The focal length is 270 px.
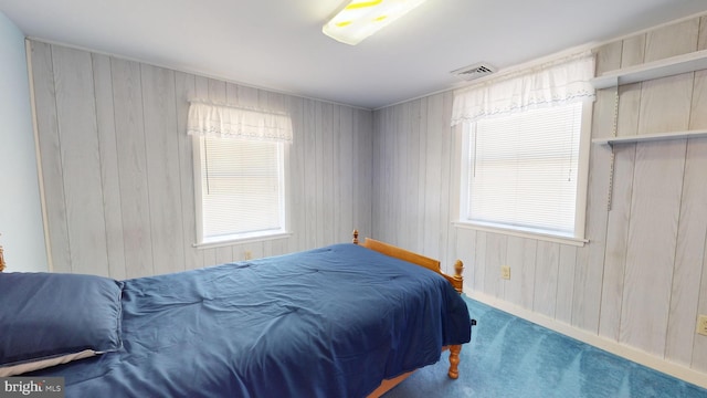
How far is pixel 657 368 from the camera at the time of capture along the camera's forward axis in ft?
5.99

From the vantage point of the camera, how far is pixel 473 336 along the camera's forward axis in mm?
2230

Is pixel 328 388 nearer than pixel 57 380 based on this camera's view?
No

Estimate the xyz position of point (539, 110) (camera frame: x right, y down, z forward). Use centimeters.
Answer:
(166, -80, 240)

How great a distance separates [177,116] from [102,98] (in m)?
0.52

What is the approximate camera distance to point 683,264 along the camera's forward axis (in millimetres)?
1753

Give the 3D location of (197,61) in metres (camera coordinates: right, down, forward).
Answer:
(-1.36, -1.20, 2.34)

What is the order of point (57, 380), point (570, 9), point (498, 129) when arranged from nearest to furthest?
1. point (57, 380)
2. point (570, 9)
3. point (498, 129)

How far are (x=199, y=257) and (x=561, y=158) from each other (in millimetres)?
3491

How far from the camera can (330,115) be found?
354 cm

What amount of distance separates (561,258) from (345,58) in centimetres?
249

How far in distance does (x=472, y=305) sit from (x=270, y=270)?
2082 millimetres

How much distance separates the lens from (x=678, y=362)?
1.77 m

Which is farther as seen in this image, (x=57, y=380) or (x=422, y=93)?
(x=422, y=93)

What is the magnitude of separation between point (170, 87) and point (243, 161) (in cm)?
92

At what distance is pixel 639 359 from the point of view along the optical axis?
190 centimetres

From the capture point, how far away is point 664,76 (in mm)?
1770

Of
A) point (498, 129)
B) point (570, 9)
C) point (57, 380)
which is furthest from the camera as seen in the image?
point (498, 129)

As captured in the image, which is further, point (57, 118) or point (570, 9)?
point (57, 118)

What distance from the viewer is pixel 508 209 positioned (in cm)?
267

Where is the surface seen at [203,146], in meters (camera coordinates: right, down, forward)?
(-1.51, -0.53, 2.71)

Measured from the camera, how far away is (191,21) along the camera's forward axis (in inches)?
68.8

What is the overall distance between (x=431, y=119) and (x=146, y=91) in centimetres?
287
